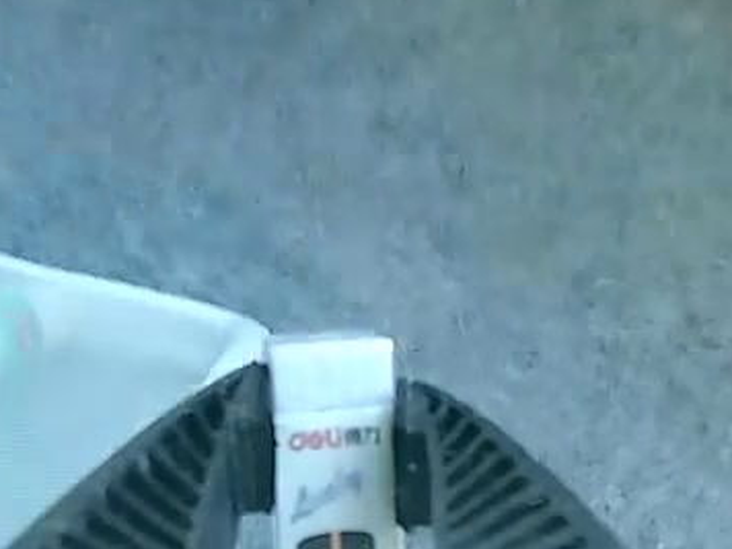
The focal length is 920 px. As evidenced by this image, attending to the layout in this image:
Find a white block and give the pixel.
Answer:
(332, 480)

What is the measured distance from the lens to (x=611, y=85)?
1.018ft

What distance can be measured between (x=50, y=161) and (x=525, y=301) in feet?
0.539

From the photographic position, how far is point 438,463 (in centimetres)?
11.4

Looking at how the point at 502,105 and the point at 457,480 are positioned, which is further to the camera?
the point at 502,105

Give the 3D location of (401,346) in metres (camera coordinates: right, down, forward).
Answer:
(0.012, 0.023, 0.299)

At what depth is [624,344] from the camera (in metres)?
0.298

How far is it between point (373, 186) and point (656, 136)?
3.78 inches

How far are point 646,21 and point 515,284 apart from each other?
0.336 feet

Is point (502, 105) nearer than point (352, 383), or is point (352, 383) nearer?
point (352, 383)

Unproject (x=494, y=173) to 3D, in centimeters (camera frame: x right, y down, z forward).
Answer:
(4.3, -3.4, 30.7)

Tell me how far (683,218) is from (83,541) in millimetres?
251

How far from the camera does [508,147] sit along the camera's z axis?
0.308 m

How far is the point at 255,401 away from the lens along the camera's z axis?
0.419ft

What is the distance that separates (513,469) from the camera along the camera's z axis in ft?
0.362

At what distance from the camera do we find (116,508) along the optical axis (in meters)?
0.101

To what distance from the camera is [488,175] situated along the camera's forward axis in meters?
0.307
